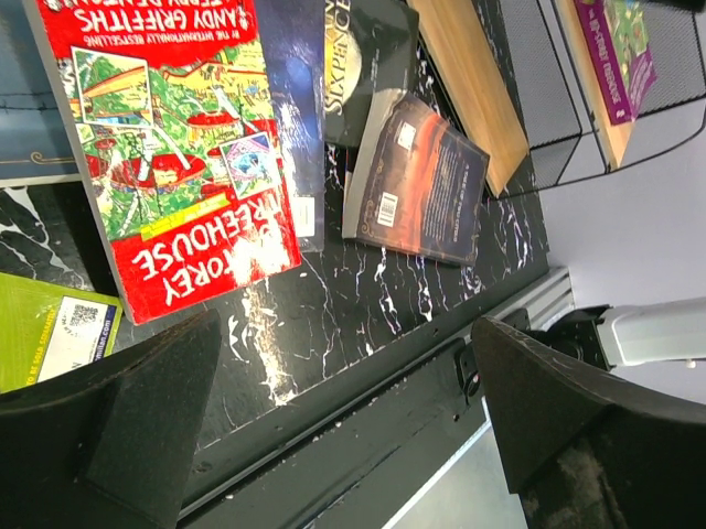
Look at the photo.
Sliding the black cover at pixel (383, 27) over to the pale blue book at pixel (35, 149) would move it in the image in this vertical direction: down.
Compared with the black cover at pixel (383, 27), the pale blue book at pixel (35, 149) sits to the left in the photo.
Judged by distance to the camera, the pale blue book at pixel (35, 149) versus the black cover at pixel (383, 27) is closer.
